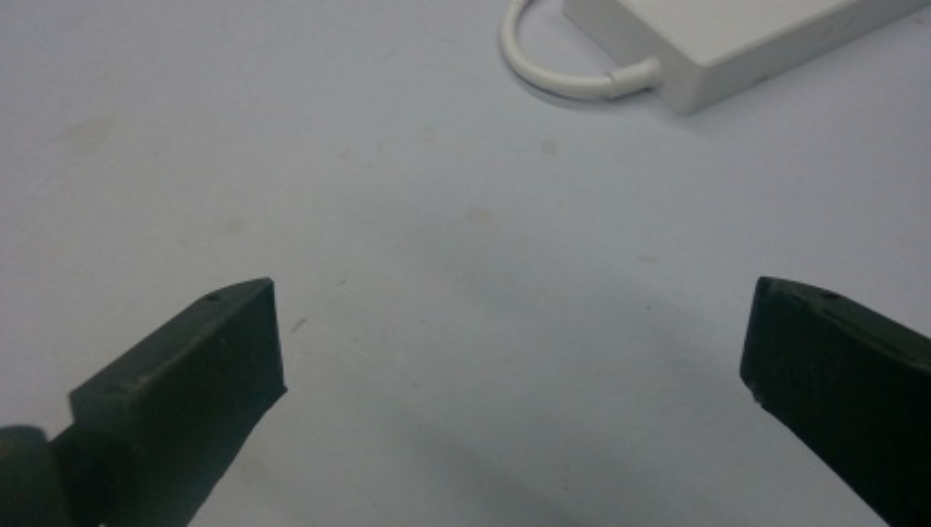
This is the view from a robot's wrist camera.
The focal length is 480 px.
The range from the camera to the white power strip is 174mm.
